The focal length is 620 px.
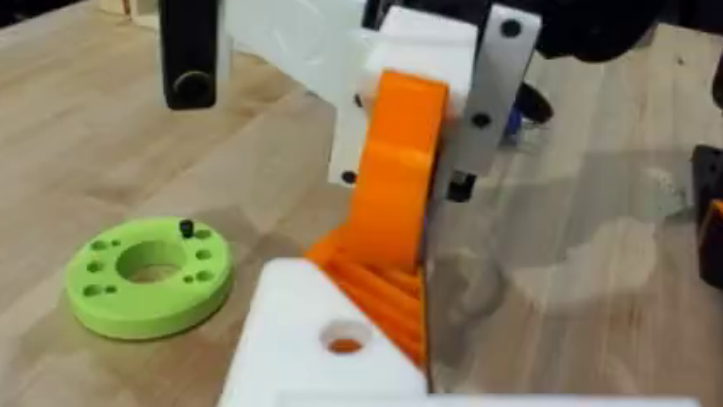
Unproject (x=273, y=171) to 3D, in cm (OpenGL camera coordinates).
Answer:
(-6.8, 2.6, -49.3)

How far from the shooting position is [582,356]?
1.177 ft

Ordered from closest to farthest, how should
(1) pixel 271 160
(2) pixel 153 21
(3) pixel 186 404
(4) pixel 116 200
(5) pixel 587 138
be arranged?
(3) pixel 186 404 → (4) pixel 116 200 → (1) pixel 271 160 → (5) pixel 587 138 → (2) pixel 153 21

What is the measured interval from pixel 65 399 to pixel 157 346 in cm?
4.8

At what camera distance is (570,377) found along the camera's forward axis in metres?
0.346

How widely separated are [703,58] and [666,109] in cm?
19.6

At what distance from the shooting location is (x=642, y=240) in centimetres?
45.0

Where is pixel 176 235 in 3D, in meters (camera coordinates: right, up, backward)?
(-0.112, -0.019, -0.394)

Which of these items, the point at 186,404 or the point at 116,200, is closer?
the point at 186,404

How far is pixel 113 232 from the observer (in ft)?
1.294

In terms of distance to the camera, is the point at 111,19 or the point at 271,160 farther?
the point at 111,19

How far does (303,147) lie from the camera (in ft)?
1.727

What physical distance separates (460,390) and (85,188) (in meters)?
0.301

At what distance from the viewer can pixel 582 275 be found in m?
0.416

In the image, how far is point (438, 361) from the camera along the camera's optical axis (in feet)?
1.152

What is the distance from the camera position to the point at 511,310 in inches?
15.16

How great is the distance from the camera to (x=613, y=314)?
388 mm

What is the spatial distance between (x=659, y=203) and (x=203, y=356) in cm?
36.8

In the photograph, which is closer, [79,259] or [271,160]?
[79,259]

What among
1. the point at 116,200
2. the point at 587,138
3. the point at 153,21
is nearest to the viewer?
the point at 116,200

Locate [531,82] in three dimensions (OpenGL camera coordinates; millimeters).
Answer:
(188, 133, -664)

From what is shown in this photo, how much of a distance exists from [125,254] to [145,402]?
96mm

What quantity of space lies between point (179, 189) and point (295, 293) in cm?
34.8
